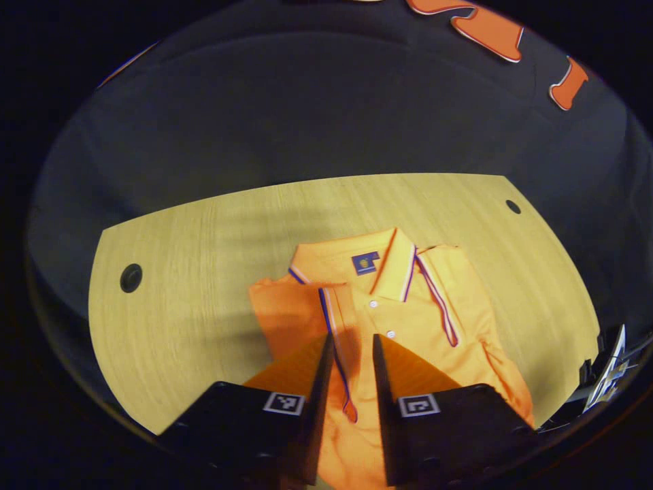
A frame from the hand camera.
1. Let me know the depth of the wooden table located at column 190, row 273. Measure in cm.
approximately 27.3 cm
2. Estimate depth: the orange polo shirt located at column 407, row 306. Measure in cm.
approximately 25.3 cm
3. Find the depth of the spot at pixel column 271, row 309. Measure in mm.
approximately 245 mm
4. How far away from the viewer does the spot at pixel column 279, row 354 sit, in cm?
approximately 21.1 cm
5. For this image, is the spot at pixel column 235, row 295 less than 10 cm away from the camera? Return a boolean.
false
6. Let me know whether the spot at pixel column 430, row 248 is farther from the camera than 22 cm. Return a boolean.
true
